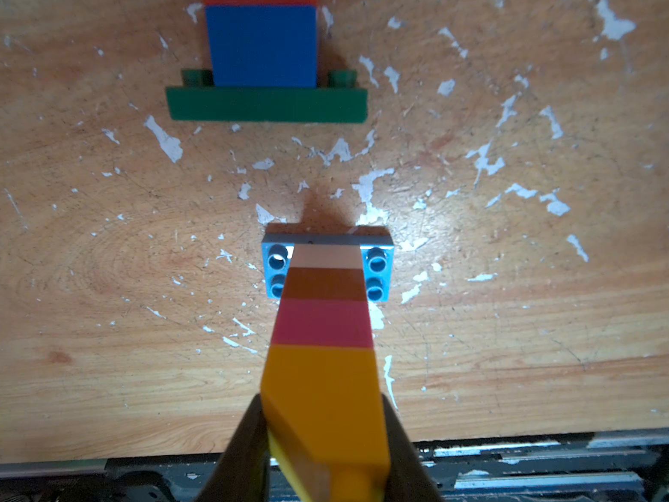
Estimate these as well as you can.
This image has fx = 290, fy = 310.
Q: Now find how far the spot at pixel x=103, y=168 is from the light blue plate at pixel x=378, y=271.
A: From the light blue plate at pixel x=378, y=271 to the spot at pixel x=103, y=168 it is 0.135 m.
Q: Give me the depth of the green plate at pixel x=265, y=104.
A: The z-distance from the camera to the green plate at pixel x=265, y=104 is 0.086 m.
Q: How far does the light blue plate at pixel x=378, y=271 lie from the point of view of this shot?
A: From where the picture was taken, the light blue plate at pixel x=378, y=271 is about 0.138 m away.
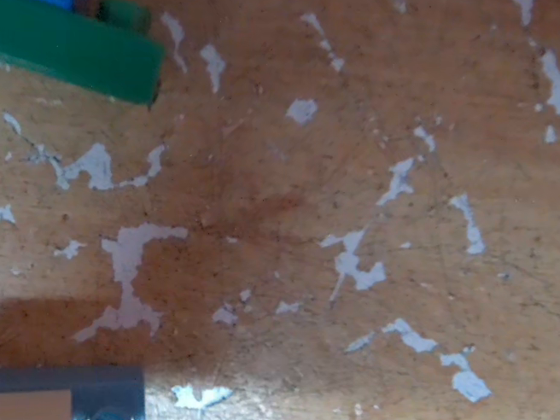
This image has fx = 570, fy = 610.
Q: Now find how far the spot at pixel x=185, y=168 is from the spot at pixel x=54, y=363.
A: From the spot at pixel x=54, y=363 to the spot at pixel x=185, y=168 it is 0.053 m.
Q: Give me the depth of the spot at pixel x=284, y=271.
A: The z-distance from the camera to the spot at pixel x=284, y=271 is 0.138 m.
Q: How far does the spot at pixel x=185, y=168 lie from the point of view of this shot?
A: From where the picture was taken, the spot at pixel x=185, y=168 is about 0.128 m away.
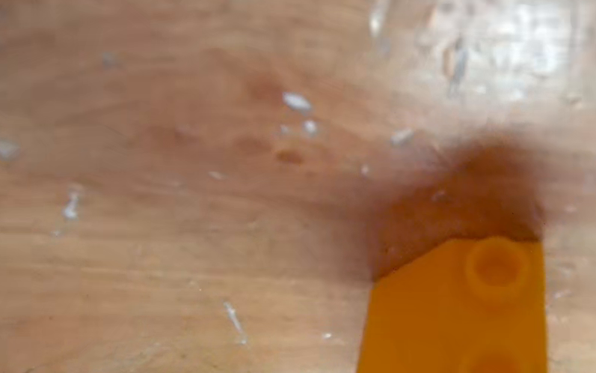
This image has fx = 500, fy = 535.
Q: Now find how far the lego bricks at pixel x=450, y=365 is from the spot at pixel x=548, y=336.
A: From the spot at pixel x=548, y=336 to the lego bricks at pixel x=450, y=365 it is 0.049 m.
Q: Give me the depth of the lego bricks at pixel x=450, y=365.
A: The z-distance from the camera to the lego bricks at pixel x=450, y=365 is 0.064 m.
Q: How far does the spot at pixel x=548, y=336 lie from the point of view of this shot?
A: From where the picture was taken, the spot at pixel x=548, y=336 is about 0.098 m away.
